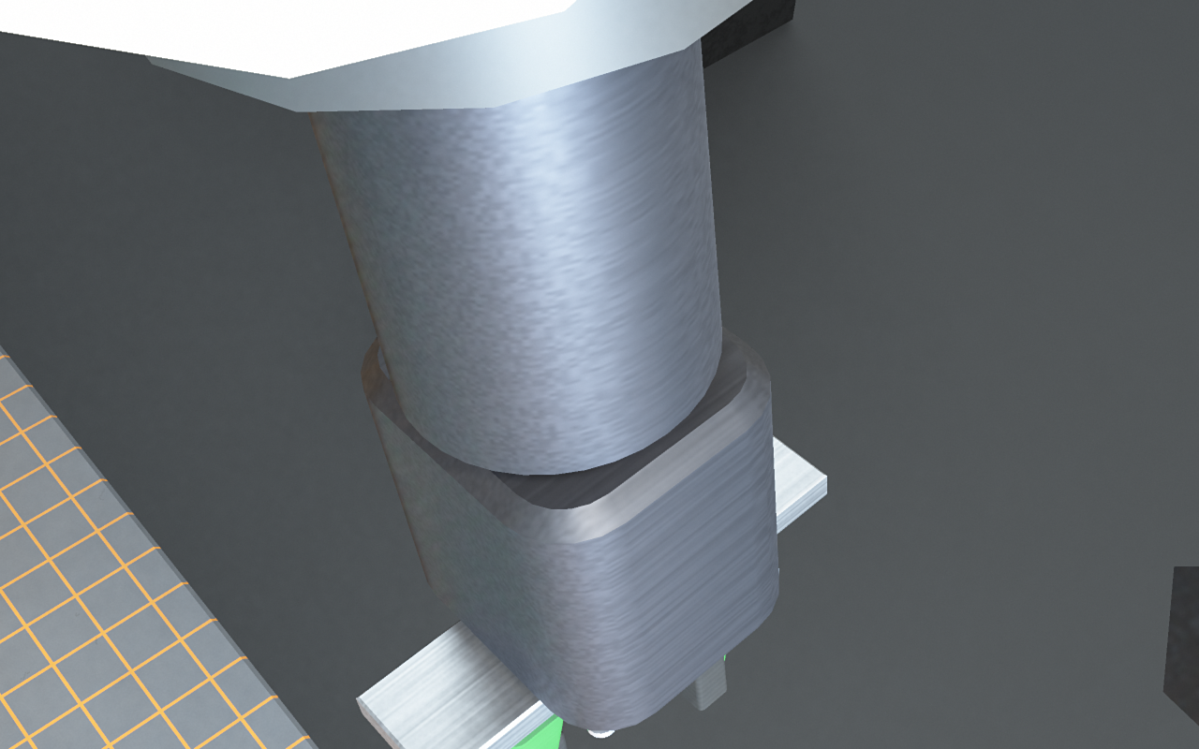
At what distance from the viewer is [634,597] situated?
21.5 cm

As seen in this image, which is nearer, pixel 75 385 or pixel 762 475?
pixel 762 475

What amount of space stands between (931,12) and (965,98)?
190 millimetres

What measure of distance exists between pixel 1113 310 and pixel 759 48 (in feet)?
2.081

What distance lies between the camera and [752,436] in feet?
0.699

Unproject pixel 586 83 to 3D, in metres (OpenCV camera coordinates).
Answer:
(-0.001, -0.030, 0.159)

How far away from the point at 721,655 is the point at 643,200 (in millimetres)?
94

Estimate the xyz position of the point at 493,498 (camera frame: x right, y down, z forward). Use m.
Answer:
(-0.014, 0.017, 0.206)

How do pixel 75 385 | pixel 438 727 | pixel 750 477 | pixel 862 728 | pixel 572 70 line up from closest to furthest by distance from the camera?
pixel 572 70
pixel 750 477
pixel 438 727
pixel 862 728
pixel 75 385

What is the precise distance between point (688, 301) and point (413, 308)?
34mm

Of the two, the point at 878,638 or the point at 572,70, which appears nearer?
the point at 572,70

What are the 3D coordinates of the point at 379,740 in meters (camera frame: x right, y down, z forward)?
(-0.217, 0.361, 1.525)

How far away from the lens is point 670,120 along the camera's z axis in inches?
6.77

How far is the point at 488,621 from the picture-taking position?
23.9 cm

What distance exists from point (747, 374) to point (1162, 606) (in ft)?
5.152

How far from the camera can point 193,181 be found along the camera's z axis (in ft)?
6.572

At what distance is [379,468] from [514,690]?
4.926 feet

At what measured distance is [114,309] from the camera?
1.862 meters

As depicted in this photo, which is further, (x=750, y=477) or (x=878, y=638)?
(x=878, y=638)

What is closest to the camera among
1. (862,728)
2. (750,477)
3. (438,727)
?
(750,477)

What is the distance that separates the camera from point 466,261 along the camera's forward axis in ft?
0.572

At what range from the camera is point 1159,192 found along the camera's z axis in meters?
2.050

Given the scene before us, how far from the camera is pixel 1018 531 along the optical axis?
5.595 feet
